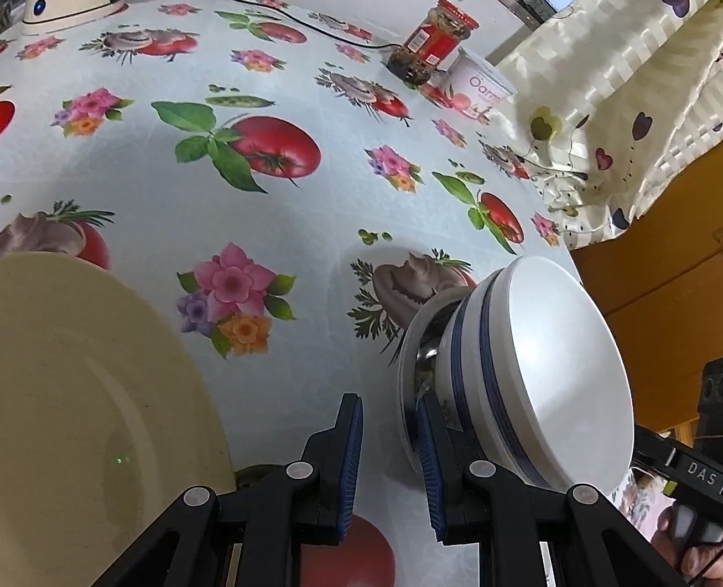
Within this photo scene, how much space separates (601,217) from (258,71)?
64.8 cm

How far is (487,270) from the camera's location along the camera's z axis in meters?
0.272

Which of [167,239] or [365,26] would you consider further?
[365,26]

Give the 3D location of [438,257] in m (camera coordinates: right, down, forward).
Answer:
(0.056, -0.027, 0.245)

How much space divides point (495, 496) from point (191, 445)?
90 millimetres

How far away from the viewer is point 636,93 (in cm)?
42.6

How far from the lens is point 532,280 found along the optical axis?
0.447 feet

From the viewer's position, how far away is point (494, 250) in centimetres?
29.5

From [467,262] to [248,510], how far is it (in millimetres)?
238

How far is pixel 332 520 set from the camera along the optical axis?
0.209ft

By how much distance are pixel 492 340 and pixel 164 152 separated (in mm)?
199

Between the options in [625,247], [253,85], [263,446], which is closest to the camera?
[263,446]

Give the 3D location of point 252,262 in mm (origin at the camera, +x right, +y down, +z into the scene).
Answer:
(-55, -16, 166)

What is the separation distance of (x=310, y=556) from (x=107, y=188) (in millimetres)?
205

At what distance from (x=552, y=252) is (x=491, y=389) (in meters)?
0.351

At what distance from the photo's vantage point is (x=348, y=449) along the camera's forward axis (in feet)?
0.278

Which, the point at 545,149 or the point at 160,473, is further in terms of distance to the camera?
the point at 545,149

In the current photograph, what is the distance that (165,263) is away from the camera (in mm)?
142

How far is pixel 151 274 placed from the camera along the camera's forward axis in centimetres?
13.5

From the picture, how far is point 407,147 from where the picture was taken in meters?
0.306

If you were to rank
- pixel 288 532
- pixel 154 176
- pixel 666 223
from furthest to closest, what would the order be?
pixel 666 223 > pixel 154 176 > pixel 288 532

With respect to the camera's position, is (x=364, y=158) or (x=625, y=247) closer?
(x=364, y=158)

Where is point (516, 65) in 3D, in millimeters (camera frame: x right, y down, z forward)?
(288, -453, 502)
